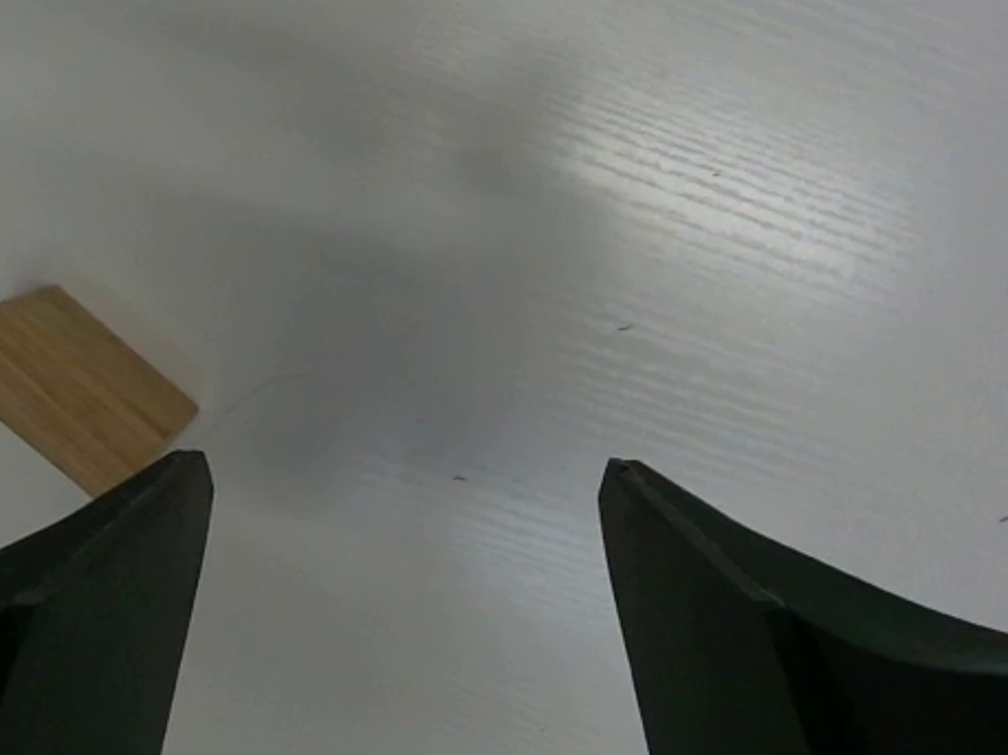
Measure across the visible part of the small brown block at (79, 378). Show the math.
Physical span ≈ 3.8 cm
Edges: (27, 440), (116, 337)
Span in pixels = √((116 − 27)² + (440 − 337)²) = 136 px
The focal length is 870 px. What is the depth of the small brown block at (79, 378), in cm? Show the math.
Depth = focal length × physical span / span in pixels = 870 × 3.8 / 136 = 24.3 cm
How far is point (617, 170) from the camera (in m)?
0.236
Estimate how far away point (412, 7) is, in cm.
23.1
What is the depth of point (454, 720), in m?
0.284
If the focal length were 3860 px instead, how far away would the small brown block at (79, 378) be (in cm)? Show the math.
Depth = focal length × physical span / span in pixels = 3860 × 3.8 / 136 = 107.9 cm
